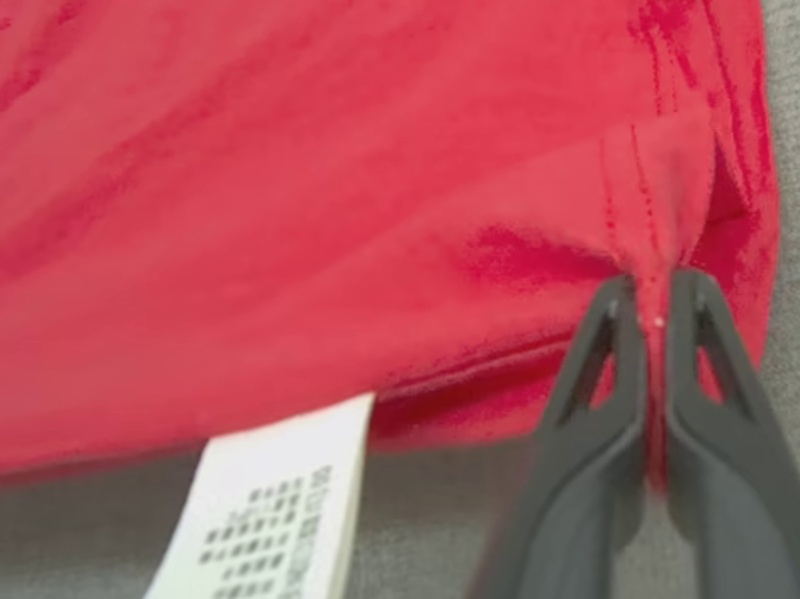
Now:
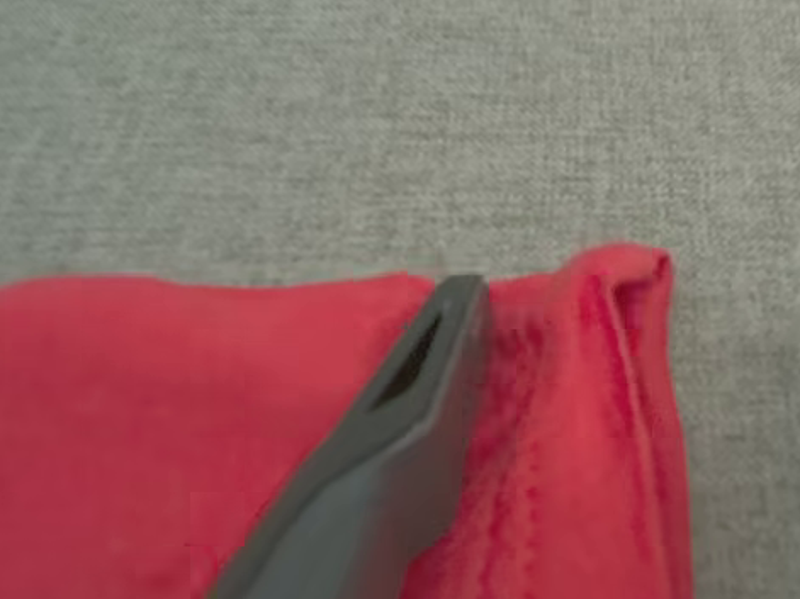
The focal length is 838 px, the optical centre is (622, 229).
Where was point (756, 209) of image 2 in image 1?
out of view
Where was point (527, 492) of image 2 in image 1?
out of view
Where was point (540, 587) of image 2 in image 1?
out of view
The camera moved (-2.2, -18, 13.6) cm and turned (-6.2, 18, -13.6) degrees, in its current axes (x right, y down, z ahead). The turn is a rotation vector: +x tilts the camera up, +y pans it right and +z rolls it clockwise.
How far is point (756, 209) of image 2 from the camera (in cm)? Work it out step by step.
Match in image 1: out of view, so can't triangulate
Depth: about 11.7 cm
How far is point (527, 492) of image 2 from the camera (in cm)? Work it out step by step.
Match in image 1: out of view, so can't triangulate
Depth: about 8.8 cm
